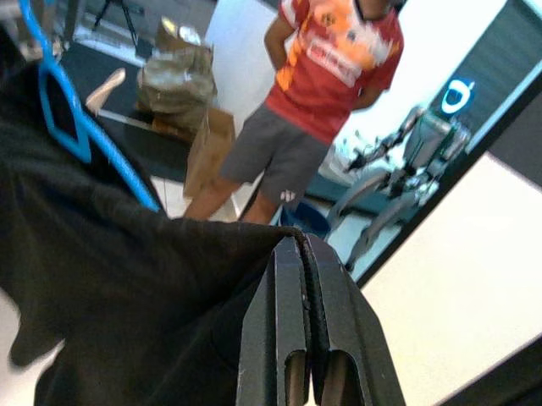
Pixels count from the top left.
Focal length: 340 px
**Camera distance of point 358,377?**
about 6.3cm

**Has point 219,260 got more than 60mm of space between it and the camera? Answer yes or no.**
yes

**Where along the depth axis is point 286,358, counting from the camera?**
about 6.5cm

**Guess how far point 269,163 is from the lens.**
about 134.7cm

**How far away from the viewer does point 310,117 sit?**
about 124.9cm

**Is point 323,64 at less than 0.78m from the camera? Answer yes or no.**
no

